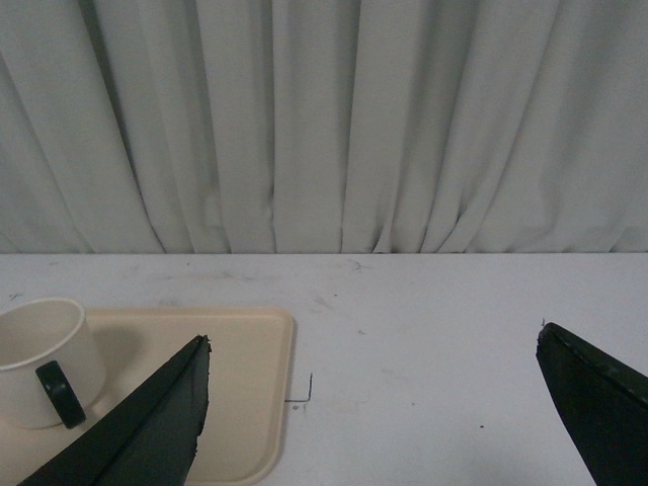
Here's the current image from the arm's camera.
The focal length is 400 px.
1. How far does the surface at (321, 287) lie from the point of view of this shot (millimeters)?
560 millimeters
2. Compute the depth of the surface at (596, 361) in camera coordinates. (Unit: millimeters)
78 millimeters
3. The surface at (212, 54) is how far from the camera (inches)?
17 inches
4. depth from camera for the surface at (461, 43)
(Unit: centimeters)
46 centimeters
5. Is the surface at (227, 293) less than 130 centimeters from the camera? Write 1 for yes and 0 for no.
1
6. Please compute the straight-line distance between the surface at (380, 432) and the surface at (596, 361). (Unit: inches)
13 inches
